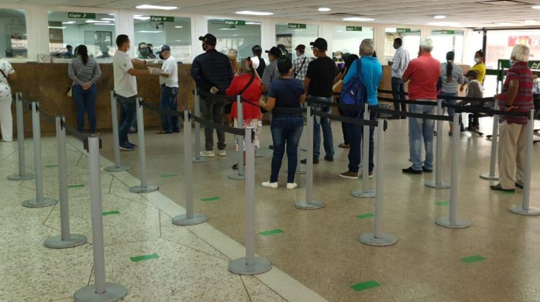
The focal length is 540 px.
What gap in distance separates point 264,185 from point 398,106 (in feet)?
25.1

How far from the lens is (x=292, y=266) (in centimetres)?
420

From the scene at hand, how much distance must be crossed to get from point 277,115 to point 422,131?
2353mm

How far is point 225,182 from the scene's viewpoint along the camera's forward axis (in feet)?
22.6

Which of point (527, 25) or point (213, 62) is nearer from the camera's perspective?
point (213, 62)

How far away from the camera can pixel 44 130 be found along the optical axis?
10952mm

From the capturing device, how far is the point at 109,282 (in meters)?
3.86

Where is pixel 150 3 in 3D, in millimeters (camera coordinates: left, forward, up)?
(2666, 12105, 3294)

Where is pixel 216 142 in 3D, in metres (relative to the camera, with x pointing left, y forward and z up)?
(0.96, 9.86, 0.15)

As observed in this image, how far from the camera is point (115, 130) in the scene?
7.54 meters

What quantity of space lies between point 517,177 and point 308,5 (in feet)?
23.6

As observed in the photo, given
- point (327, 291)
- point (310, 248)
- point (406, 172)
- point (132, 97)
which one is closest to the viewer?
point (327, 291)

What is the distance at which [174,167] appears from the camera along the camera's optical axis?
783 centimetres

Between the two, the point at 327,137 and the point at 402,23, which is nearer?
the point at 327,137

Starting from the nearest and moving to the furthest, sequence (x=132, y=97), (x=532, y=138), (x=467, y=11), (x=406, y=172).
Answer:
(x=532, y=138), (x=406, y=172), (x=132, y=97), (x=467, y=11)

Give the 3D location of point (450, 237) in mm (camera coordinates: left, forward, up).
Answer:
(-1619, 4889, -777)

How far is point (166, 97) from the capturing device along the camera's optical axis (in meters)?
10.8

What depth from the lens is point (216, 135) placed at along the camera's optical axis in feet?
36.1

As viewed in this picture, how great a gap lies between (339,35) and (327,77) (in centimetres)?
1171

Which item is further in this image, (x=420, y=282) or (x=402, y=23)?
(x=402, y=23)

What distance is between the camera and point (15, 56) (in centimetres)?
1269

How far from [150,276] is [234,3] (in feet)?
30.2

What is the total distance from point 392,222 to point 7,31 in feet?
35.6
